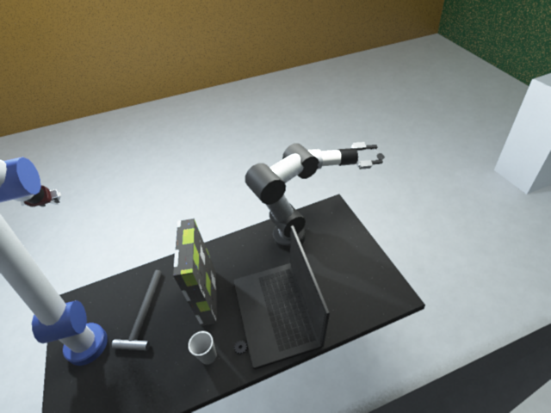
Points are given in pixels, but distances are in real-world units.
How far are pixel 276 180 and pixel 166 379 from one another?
655 millimetres

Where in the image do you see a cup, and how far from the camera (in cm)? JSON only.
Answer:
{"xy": [202, 346], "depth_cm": 106.8}

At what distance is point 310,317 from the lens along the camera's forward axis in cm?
110.8

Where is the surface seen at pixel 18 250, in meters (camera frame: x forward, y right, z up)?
(0.861, -0.612, -0.106)

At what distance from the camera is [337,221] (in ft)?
4.527

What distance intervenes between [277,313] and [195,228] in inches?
14.54

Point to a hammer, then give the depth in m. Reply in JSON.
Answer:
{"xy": [139, 320], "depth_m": 1.152}

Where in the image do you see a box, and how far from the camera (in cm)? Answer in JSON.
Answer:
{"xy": [195, 272], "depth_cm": 97.6}

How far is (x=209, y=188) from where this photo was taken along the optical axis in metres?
2.646

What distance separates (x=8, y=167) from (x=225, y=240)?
72.1 cm

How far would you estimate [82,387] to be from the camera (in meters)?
1.048

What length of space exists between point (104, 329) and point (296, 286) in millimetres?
637

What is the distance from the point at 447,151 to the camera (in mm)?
2638

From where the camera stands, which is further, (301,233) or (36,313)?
(301,233)

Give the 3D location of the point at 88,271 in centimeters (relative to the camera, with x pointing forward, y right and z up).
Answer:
(222.8, -115.3, -40.0)

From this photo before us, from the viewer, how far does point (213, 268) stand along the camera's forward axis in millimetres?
1236

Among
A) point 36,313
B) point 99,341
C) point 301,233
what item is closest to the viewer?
point 36,313

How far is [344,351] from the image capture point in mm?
1722

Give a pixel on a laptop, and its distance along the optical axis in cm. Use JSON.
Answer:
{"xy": [282, 310], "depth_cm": 113.5}

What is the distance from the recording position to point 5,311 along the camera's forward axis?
2088mm

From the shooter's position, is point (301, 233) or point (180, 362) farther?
point (301, 233)
